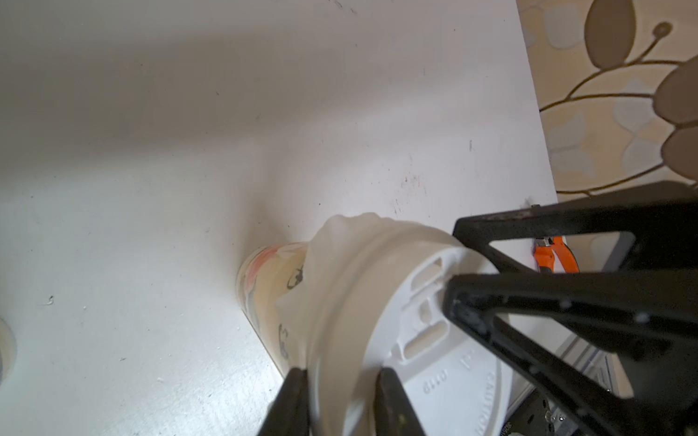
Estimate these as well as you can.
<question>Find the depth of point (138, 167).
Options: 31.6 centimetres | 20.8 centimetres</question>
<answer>20.8 centimetres</answer>
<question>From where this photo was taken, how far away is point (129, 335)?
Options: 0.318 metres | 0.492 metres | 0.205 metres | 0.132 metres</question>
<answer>0.205 metres</answer>
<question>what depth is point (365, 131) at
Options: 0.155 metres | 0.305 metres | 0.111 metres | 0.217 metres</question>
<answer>0.305 metres</answer>
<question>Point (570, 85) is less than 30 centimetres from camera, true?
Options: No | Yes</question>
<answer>No</answer>
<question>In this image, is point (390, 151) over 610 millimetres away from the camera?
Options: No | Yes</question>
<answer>No</answer>
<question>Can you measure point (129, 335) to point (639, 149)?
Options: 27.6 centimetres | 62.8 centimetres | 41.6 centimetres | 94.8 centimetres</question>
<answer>62.8 centimetres</answer>
